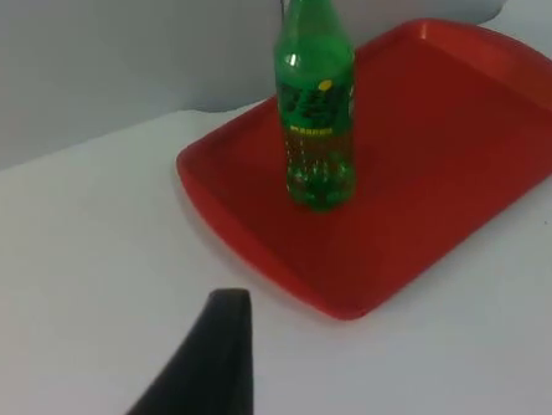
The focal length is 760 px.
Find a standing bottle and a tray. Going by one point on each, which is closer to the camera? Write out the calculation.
Standing bottle: pixel (315, 118), depth: about 60.7 cm
Tray: pixel (465, 131), depth: about 75.5 cm
Compare the depths: 60.7 < 75.5
Closer to the camera: standing bottle
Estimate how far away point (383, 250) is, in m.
0.651
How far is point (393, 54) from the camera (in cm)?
85.8
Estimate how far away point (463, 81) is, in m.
0.814
